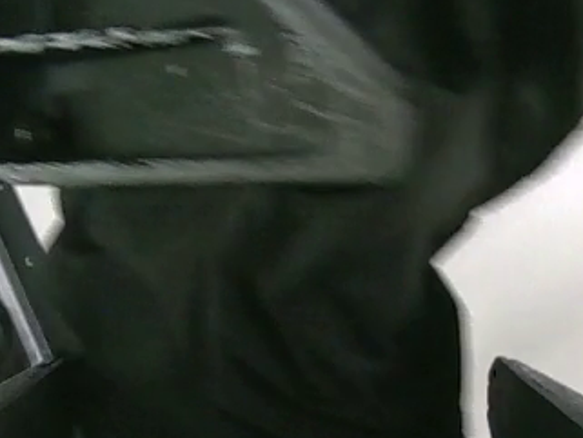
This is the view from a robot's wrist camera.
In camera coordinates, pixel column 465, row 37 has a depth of 11.5 cm.
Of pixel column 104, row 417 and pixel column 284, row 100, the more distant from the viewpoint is pixel column 104, row 417.
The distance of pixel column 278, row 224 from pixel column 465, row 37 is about 4.1 cm.
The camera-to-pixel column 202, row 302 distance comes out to 11.9 cm.
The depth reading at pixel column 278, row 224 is 11.3 cm.
